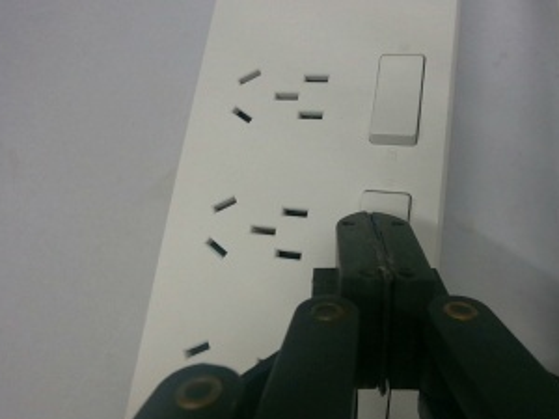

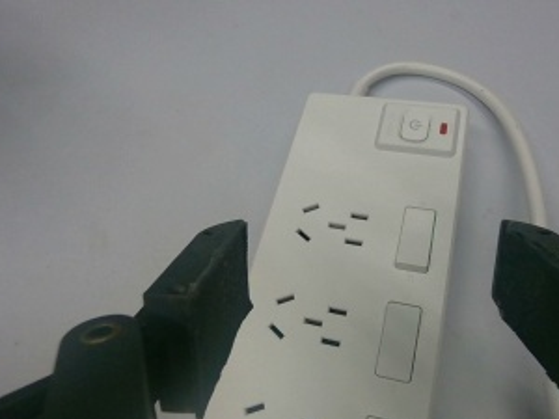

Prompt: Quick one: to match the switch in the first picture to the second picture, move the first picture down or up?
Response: down

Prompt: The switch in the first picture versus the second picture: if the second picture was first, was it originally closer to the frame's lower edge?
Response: yes

